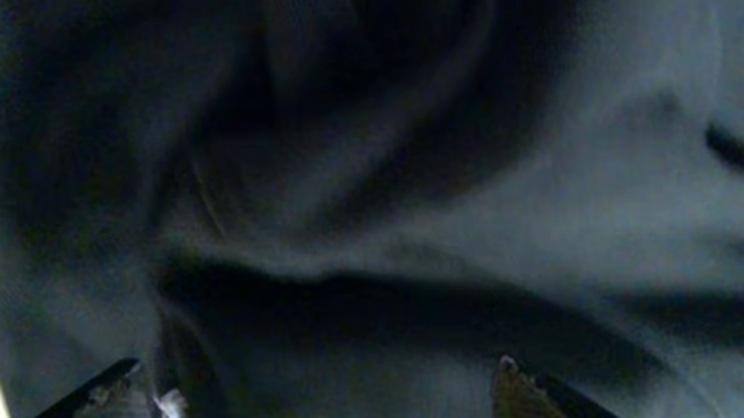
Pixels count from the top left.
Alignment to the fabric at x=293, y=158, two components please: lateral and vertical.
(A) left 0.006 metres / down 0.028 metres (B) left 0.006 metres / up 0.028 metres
B
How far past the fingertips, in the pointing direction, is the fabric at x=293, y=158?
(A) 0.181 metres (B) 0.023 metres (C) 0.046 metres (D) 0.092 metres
C
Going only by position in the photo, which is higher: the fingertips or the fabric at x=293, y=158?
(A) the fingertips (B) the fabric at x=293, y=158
B
